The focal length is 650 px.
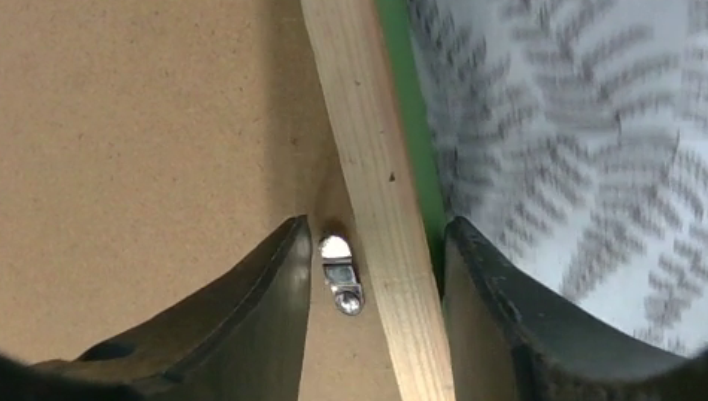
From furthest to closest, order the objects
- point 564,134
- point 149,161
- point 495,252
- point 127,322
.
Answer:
point 127,322 > point 149,161 > point 564,134 > point 495,252

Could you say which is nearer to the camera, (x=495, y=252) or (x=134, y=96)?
(x=495, y=252)

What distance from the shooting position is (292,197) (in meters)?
0.154

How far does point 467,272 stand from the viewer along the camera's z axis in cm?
10.7

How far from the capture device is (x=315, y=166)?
5.83 inches

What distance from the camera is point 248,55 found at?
0.141 metres

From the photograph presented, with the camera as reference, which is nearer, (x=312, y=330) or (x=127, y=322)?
(x=312, y=330)

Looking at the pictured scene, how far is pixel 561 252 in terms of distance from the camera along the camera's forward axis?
0.152m

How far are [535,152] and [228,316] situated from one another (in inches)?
3.24

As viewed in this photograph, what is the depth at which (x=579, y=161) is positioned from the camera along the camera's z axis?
0.140 metres

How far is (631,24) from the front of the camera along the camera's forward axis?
0.124 m

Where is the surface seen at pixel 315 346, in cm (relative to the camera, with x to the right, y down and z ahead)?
(-1.0, 3.8, 17.5)

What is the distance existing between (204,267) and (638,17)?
0.120 meters

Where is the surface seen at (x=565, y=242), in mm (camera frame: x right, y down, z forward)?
(50, 10, 150)

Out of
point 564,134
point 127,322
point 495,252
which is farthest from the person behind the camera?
point 127,322

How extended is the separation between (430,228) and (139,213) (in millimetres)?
78

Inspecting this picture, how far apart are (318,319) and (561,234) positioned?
65 millimetres

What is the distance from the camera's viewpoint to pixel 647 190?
0.138m

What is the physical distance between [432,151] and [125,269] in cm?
9.2

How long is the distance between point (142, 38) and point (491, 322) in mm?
104

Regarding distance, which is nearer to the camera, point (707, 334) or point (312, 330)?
point (707, 334)

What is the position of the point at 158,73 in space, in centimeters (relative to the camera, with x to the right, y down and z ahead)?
(-4.5, -2.9, 14.9)

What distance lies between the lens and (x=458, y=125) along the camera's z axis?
14.5cm
